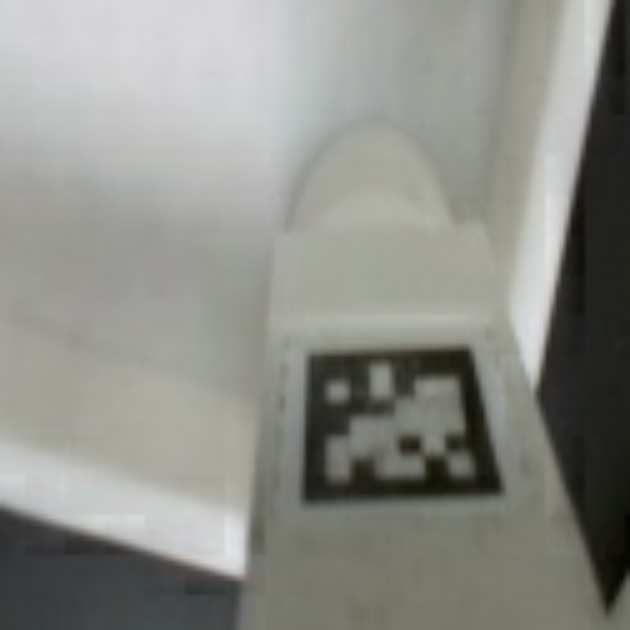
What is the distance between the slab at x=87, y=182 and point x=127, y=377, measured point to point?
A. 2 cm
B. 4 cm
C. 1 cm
A
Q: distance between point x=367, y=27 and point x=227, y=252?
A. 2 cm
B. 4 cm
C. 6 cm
B
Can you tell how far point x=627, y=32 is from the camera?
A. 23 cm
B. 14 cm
B
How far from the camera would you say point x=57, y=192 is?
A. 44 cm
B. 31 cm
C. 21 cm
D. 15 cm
D
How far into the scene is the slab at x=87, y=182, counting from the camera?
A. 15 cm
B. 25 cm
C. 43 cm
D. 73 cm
A
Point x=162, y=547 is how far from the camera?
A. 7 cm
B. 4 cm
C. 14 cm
C
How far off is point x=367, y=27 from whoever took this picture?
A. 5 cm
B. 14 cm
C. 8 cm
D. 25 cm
B
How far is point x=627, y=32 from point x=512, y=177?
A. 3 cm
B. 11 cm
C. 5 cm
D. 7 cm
A
